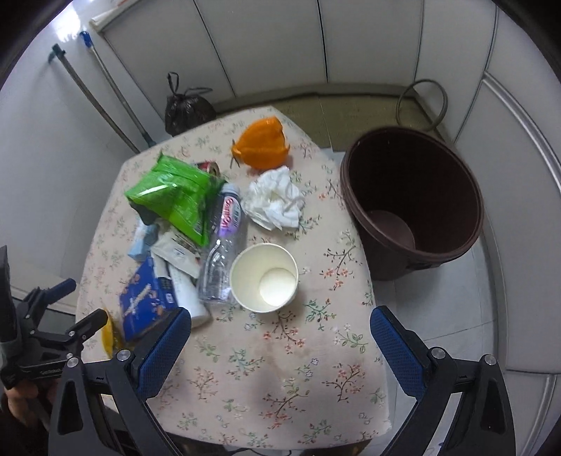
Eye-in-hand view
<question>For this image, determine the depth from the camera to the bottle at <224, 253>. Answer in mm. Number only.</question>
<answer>271</answer>
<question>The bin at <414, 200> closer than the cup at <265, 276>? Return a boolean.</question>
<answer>False</answer>
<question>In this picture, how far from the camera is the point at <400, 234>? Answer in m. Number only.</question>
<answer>0.529</answer>
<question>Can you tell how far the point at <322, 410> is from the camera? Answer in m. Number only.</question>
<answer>0.218</answer>
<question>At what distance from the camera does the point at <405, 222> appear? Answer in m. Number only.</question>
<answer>0.535</answer>
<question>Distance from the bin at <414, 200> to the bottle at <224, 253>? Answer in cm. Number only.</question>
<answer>44.9</answer>
